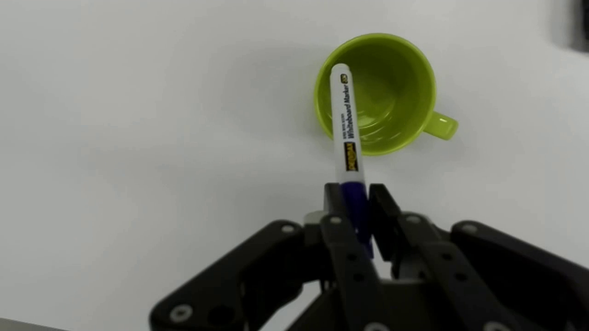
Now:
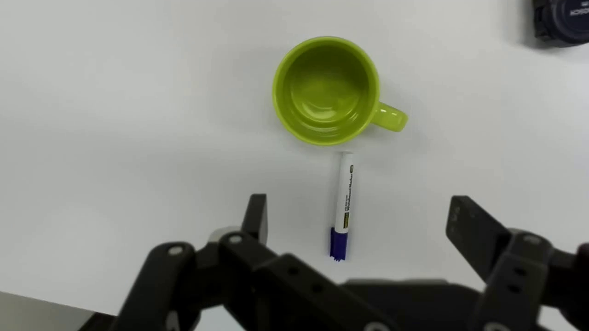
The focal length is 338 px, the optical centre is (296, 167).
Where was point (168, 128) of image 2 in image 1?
[182, 134]
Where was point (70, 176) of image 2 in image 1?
[71, 187]
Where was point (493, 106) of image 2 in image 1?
[536, 112]
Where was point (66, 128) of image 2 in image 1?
[67, 133]
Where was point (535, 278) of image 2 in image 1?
on the gripper
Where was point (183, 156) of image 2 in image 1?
[198, 164]
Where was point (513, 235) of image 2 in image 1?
on the gripper
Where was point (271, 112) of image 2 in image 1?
[297, 118]
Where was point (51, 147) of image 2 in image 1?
[50, 155]
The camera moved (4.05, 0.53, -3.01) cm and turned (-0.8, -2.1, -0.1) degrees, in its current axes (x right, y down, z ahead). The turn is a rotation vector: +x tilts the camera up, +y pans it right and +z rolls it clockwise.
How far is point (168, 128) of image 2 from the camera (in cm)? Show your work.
Match in image 1: (182, 134)
Lens distortion: small
Without the rotation = (182, 134) rotated by (0.8, 2.1, 0.1) degrees = (196, 129)
Parallax in x = 196 - 168 = 28 px
Pixels from centre = 196 - 296 = -100 px
Depth = (focal length * move right - pixels from centre * move ahead) / parallax = (338 * 4.05 - (-100) * (-3.01)) / 28 = (1368.9 - 301) / 28 = 1067.9 / 28 = 38.1 cm
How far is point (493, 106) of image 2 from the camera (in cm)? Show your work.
Match in image 1: (536, 112)
Lens distortion: small
Without the rotation = (536, 112) rotated by (0.8, 2.1, 0.1) degrees = (556, 106)
Parallax in x = 556 - 493 = 63 px
Pixels from centre = 556 - 296 = 260 px
Depth = (focal length * move right - pixels from centre * move ahead) / parallax = (338 * 4.05 - 260 * (-3.01)) / 63 = (1368.9 - (-782.6)) / 63 = 2151.5 / 63 = 34.2 cm
